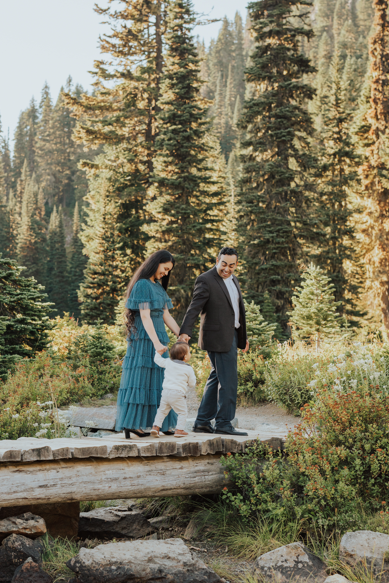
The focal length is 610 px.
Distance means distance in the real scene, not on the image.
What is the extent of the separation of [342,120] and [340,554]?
25.2 m

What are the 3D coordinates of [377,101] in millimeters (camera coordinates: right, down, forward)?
(7409, -7701, 25166)

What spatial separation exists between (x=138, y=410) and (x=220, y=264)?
1.72 m

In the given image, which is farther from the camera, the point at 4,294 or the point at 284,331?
the point at 284,331

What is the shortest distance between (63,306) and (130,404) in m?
50.5

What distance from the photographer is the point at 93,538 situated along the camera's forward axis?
6.36m

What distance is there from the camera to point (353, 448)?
5595 millimetres

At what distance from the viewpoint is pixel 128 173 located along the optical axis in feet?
83.7

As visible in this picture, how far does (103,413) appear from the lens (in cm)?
1050

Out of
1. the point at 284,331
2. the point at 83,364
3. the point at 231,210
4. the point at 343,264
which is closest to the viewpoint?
the point at 83,364

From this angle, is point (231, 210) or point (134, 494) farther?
point (231, 210)

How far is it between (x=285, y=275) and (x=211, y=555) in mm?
16211

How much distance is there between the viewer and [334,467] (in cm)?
570

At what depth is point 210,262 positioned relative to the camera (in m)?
22.4

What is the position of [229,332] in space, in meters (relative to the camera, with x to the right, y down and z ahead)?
(0.36, 0.43, 6.30)

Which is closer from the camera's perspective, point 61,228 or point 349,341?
point 349,341

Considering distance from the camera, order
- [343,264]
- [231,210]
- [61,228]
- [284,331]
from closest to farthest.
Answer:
1. [284,331]
2. [343,264]
3. [231,210]
4. [61,228]

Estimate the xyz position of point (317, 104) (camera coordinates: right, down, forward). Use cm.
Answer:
(864, -1318, 4352)

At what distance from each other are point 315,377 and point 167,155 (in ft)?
48.0

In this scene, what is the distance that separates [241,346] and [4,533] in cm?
300

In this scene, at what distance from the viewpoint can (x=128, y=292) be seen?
6117 millimetres

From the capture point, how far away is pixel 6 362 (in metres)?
12.2

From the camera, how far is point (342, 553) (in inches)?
197
